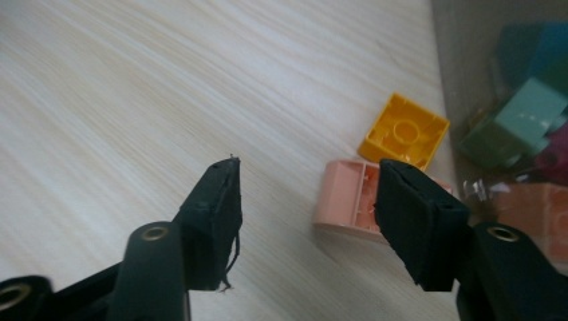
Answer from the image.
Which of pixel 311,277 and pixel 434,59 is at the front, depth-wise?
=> It's pixel 311,277.
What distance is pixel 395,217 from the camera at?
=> 86 mm, roughly.
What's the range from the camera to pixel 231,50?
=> It's about 186 mm away.
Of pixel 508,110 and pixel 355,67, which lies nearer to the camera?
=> Pixel 508,110 is closest.
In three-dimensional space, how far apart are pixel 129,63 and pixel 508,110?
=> Looks like 210 mm.
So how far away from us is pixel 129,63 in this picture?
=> The depth is 183 mm.
